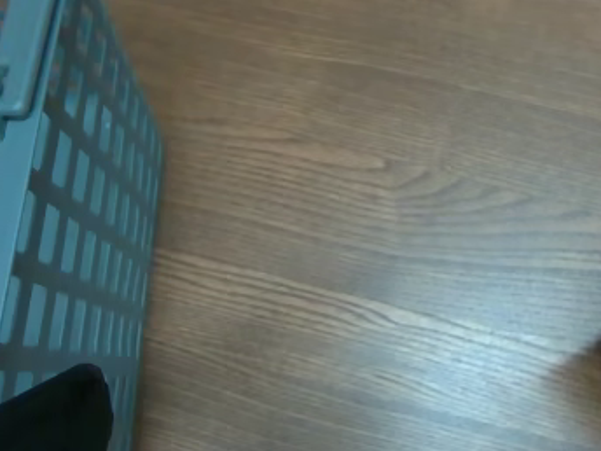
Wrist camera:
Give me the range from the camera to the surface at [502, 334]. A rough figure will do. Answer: 45 centimeters.
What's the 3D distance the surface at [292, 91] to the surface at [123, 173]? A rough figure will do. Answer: 19 centimeters.
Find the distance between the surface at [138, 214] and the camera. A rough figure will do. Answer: 43 centimeters.
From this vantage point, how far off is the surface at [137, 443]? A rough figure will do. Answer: 46 centimeters.
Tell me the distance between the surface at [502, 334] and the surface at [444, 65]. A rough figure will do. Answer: 25 centimeters.
